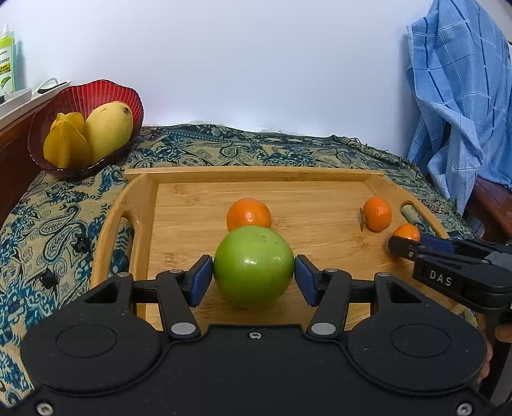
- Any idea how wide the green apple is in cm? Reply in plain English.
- 5.1 centimeters or so.
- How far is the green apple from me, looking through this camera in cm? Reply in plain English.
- The depth is 13.2 centimeters.
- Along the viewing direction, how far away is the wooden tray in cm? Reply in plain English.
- The wooden tray sits about 25.1 centimeters away.
